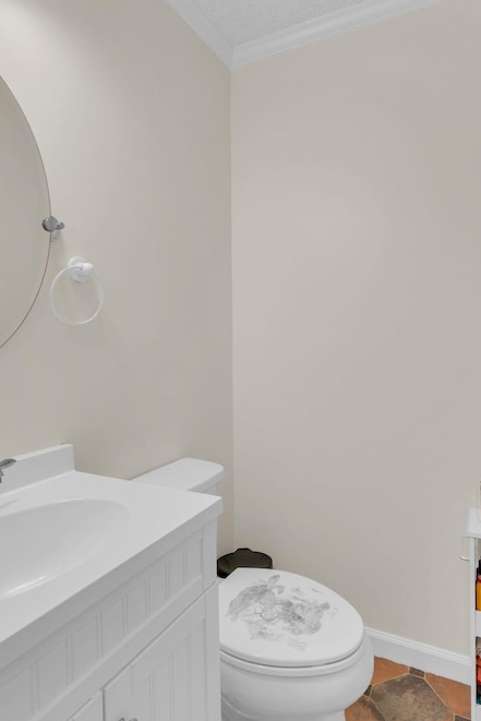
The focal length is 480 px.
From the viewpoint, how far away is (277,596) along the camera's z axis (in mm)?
1472

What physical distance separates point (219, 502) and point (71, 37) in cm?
130

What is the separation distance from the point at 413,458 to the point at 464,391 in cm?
31

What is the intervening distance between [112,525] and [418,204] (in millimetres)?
1457

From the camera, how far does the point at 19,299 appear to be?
47.3 inches

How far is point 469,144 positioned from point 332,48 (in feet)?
2.28

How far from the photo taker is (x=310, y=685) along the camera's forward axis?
1197 millimetres

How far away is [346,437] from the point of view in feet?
6.22

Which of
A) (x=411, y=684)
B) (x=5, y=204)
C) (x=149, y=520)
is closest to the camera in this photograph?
(x=149, y=520)

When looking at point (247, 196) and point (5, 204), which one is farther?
point (247, 196)

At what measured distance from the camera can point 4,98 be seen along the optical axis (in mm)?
1146

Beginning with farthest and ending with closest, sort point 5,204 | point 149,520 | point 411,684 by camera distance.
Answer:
point 411,684 > point 5,204 > point 149,520

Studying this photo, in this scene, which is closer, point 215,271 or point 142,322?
point 142,322

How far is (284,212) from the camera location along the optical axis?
1.96 m

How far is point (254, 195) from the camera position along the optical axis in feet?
6.67

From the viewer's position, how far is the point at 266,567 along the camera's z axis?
6.45 ft

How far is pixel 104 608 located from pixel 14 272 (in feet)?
2.68

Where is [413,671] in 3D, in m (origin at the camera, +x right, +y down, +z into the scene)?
(0.65, 1.16, 1.80)

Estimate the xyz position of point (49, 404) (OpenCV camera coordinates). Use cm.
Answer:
(-50, 11, 129)

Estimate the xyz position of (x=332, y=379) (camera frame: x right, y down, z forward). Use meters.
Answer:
(0.37, 0.07, 1.91)

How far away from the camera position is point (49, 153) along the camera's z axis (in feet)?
4.18

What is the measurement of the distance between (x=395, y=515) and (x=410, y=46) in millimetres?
1759

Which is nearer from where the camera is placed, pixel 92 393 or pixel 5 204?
pixel 5 204
